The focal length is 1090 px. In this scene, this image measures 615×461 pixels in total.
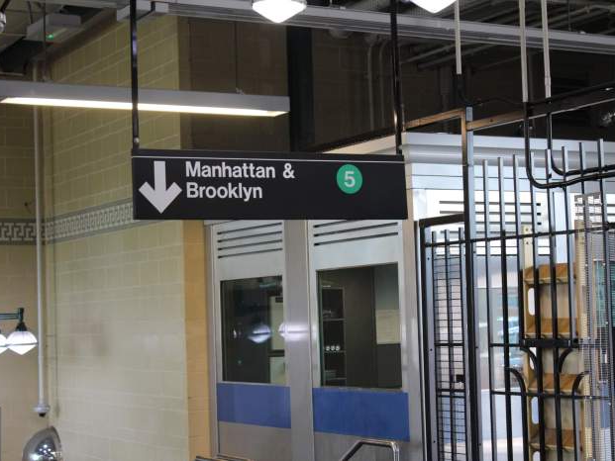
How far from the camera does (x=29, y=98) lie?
6266mm

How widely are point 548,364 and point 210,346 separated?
3.76m

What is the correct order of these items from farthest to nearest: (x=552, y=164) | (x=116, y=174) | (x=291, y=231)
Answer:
(x=116, y=174), (x=291, y=231), (x=552, y=164)

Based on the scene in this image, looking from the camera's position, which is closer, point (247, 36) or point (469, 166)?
point (469, 166)

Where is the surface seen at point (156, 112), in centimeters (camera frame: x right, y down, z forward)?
(-126, -99, 910)

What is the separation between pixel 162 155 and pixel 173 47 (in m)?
4.04

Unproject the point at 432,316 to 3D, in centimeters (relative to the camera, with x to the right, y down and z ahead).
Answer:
(75, 52, 655)

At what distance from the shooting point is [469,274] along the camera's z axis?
5.44 m

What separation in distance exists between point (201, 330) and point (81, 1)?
11.9 feet

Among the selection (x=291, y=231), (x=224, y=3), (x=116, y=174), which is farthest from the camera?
(x=116, y=174)

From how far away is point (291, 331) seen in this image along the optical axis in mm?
7883

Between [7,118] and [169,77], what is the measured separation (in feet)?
10.1

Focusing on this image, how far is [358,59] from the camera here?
30.7 ft

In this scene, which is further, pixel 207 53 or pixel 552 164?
pixel 207 53

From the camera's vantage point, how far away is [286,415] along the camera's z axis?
26.1 feet

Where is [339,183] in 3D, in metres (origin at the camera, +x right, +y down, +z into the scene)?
(0.16, -0.23, 5.32)

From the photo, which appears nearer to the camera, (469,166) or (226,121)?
(469,166)

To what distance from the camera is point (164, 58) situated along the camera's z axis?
29.4 feet

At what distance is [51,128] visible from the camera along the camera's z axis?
1124 centimetres

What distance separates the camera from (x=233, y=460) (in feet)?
20.5

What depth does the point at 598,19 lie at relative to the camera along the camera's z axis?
9013 millimetres

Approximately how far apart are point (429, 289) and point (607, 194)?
1.67m

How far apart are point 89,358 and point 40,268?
4.48ft
